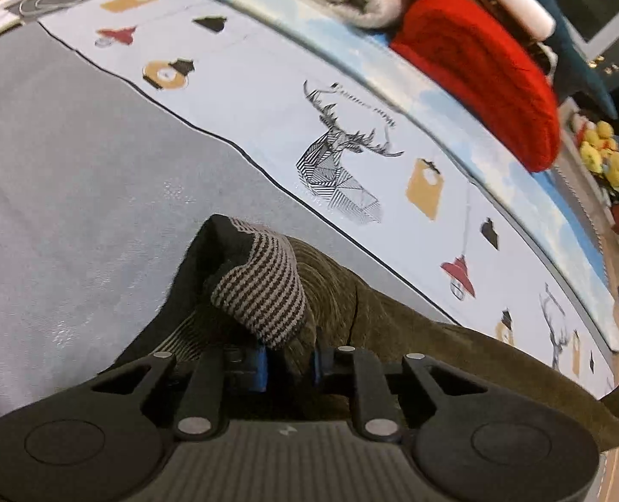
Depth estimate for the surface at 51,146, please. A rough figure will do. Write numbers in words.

Two hundred thirty-three millimetres

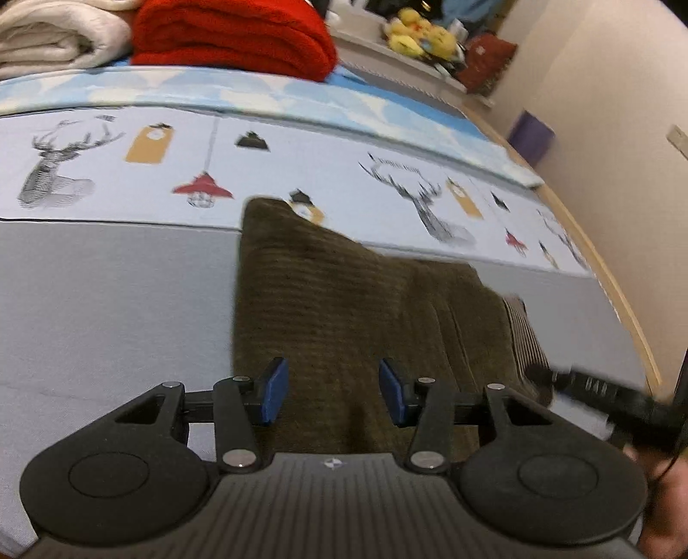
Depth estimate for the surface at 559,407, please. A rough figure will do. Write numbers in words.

Three hundred sixty-one millimetres

